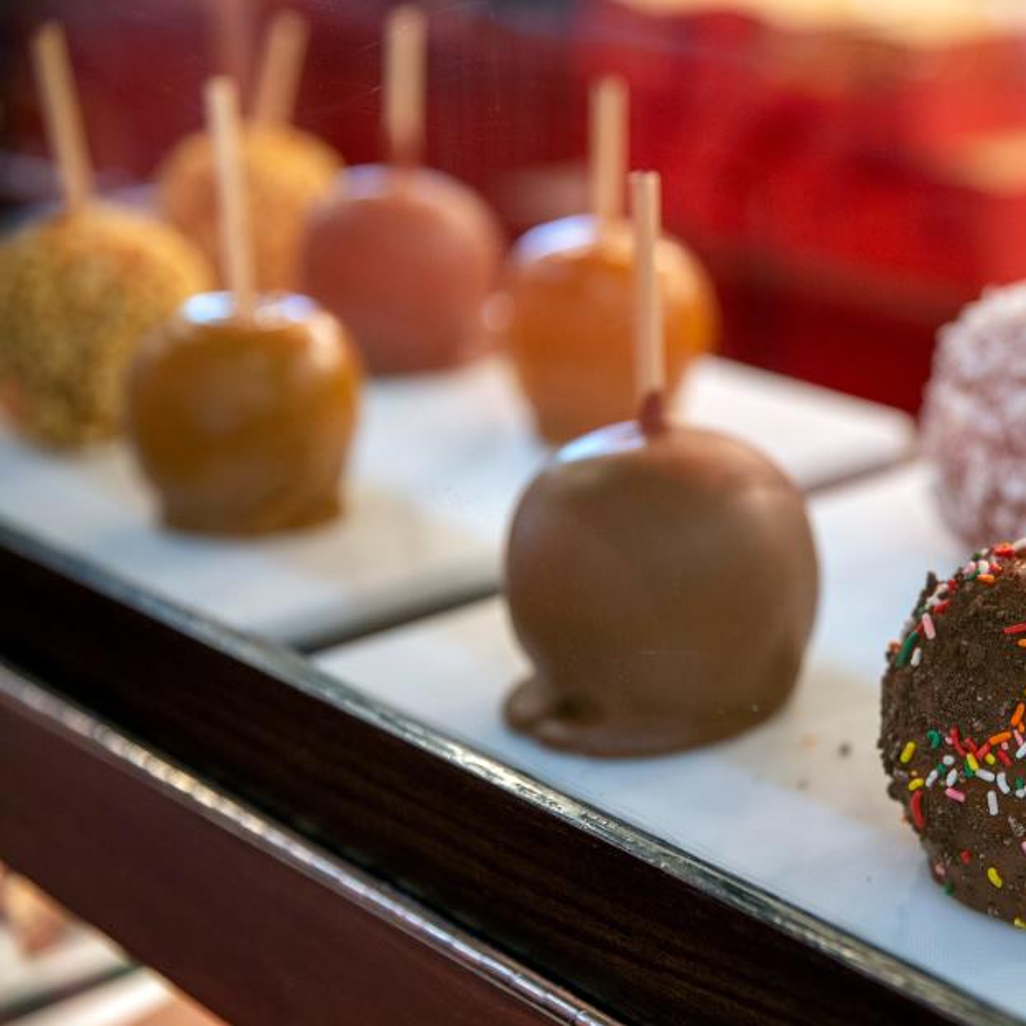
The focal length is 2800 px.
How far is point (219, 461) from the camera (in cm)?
86.5
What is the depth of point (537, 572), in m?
0.723
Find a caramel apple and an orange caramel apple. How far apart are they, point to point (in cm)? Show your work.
Caramel apple: at (654, 573), depth ≈ 71.0 cm
Orange caramel apple: at (244, 414), depth ≈ 86.3 cm
Difference in the image plane ≈ 14.2 cm
Depth difference = 86.3 − 71.0 = 15.3 cm
Distance = √(difference in the image plane² + depth difference²) = √(14.2² + 15.3²) = 20.9 cm
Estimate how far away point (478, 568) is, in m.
0.830
